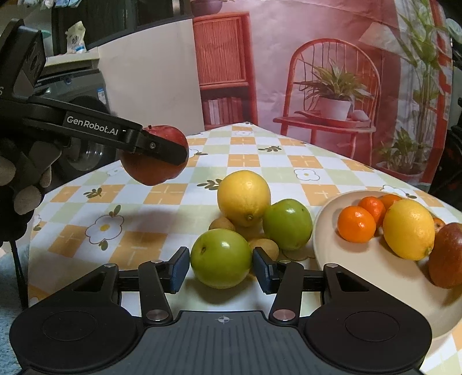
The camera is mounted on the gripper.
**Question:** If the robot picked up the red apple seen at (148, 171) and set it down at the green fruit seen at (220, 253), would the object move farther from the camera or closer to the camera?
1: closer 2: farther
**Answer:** 1

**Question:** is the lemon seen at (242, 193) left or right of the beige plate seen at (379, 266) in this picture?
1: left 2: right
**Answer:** 1

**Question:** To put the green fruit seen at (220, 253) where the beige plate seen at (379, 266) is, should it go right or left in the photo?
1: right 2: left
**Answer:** 1

